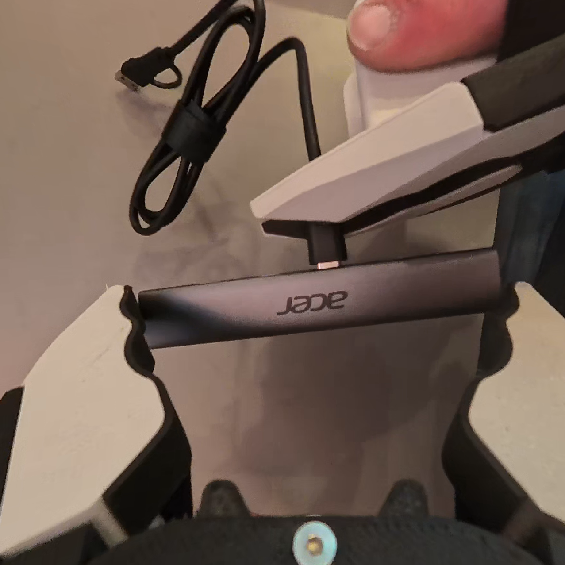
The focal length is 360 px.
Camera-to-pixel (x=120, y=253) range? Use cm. 24.5 cm.
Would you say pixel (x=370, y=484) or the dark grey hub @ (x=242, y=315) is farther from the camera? Pixel (x=370, y=484).
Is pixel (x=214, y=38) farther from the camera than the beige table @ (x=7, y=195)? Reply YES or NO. NO.
